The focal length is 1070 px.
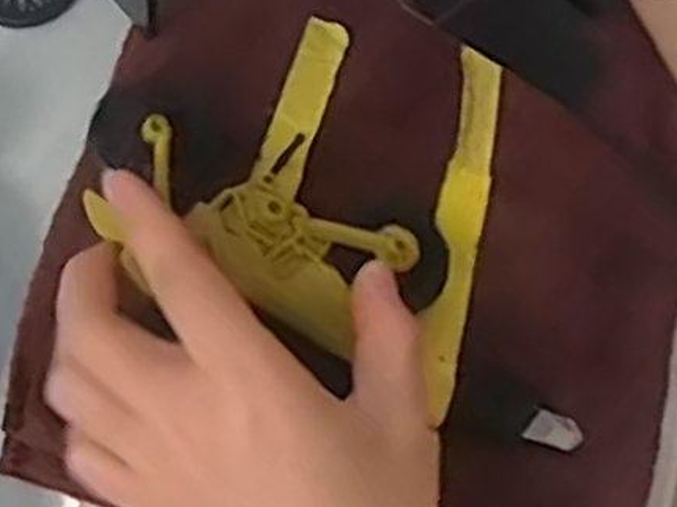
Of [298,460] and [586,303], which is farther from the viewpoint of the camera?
[586,303]

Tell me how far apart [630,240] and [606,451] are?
0.235ft

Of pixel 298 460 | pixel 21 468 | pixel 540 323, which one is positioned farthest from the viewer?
pixel 540 323

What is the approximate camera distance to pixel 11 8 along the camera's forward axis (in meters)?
0.358

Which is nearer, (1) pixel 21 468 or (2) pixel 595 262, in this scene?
(1) pixel 21 468

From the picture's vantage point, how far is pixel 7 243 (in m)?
0.344

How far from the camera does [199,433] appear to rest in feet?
0.911

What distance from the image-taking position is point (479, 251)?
1.179 ft

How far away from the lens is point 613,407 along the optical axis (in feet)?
1.164

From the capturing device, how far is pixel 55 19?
361mm

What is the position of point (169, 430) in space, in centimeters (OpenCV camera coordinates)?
(-4.4, 4.6, 28.0)

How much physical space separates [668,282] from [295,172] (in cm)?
12.9

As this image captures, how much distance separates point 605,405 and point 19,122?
0.700 feet

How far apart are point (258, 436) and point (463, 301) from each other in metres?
0.105

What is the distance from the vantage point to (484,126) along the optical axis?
0.367m

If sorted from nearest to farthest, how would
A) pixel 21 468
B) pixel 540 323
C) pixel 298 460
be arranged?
pixel 298 460
pixel 21 468
pixel 540 323

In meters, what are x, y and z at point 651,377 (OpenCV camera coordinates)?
(0.100, 0.039, 0.362)

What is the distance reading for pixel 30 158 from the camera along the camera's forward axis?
35.2 centimetres

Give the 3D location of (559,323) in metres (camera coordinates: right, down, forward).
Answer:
(0.071, 0.022, 0.361)

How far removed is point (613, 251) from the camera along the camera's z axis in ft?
1.220

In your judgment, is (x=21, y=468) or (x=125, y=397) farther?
(x=21, y=468)

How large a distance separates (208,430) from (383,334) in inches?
2.33

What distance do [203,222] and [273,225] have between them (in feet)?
0.072
